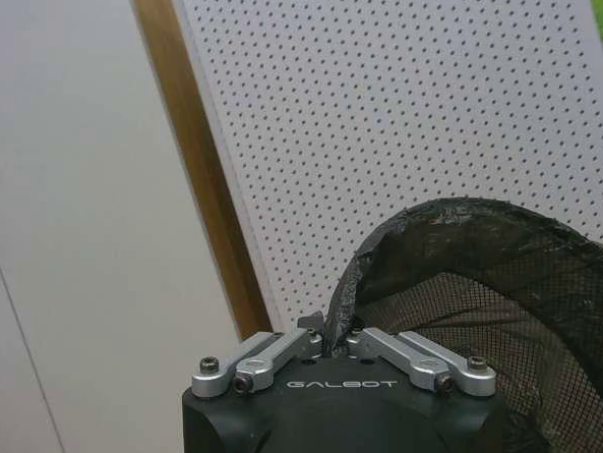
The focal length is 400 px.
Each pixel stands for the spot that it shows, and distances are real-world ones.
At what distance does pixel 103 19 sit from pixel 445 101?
1.801 feet

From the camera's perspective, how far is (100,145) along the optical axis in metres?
0.662

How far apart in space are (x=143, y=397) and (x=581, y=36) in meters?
0.860

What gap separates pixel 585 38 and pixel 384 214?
35.0cm

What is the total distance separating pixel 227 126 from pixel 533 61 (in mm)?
437

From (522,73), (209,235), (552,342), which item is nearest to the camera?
(552,342)

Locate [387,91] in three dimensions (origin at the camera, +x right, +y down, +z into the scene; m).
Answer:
(0.122, -0.191, 0.565)

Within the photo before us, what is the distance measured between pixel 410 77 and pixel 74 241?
600mm

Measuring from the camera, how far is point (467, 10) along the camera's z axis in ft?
1.770

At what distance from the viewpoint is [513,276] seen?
262 mm

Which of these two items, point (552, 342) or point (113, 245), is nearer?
point (552, 342)

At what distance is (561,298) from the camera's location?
0.840ft

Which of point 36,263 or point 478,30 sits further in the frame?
point 36,263

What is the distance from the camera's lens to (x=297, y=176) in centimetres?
59.5

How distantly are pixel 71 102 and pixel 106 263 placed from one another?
10.71 inches

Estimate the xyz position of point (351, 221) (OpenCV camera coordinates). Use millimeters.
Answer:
(73, -7, 587)

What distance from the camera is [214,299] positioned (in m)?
0.652

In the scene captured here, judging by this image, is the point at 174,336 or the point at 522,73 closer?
the point at 522,73

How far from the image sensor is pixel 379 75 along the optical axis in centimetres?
56.5

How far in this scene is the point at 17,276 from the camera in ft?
2.317

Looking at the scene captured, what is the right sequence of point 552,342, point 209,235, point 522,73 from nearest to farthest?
point 552,342 < point 522,73 < point 209,235

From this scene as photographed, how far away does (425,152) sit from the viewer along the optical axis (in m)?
0.562

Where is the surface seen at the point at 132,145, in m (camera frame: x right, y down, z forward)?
(-0.274, -0.132, 0.653)
